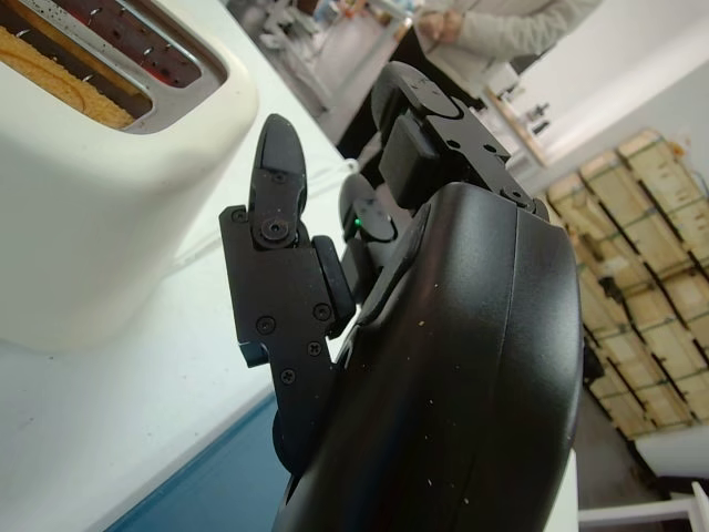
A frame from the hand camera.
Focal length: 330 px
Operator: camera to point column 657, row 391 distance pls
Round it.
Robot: 98in from the camera.
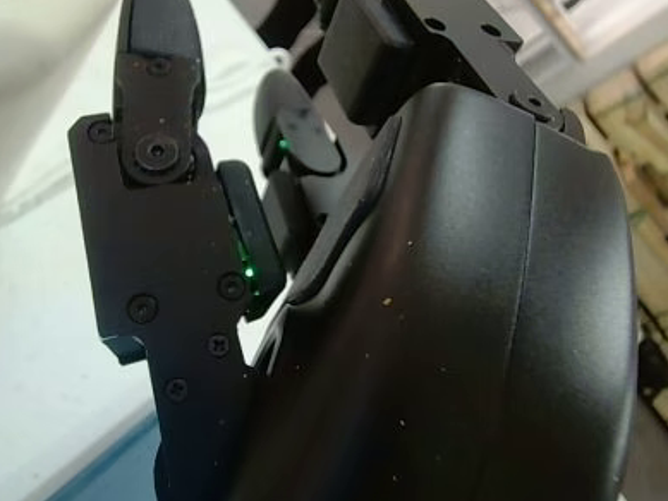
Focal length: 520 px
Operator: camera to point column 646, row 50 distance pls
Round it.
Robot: 109in from the camera.
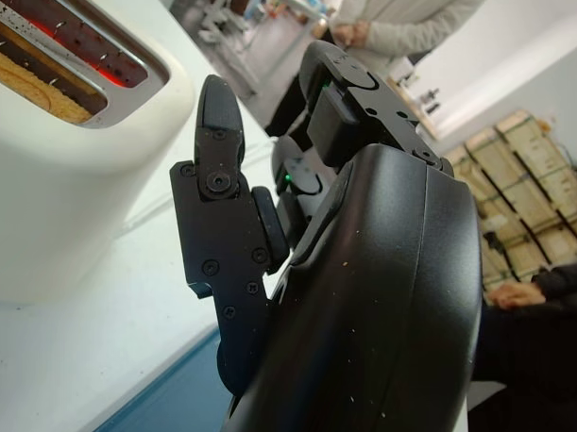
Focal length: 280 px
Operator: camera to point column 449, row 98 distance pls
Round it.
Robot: 115in from the camera.
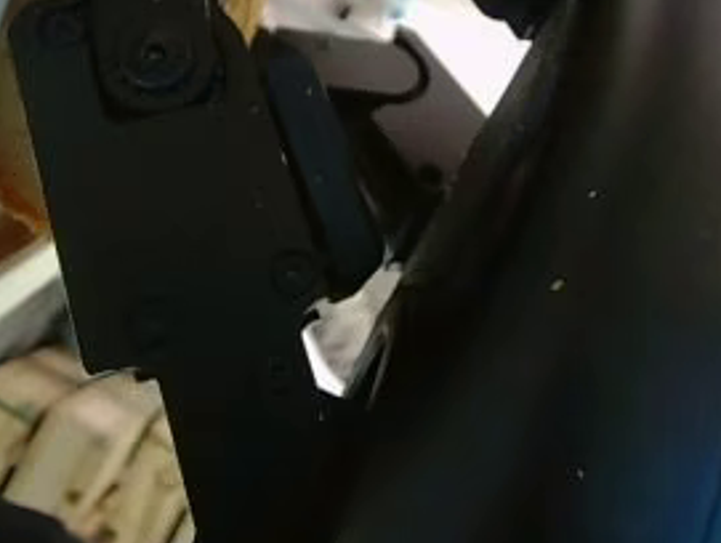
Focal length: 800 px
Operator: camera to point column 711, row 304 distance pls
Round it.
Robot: 2in from the camera.
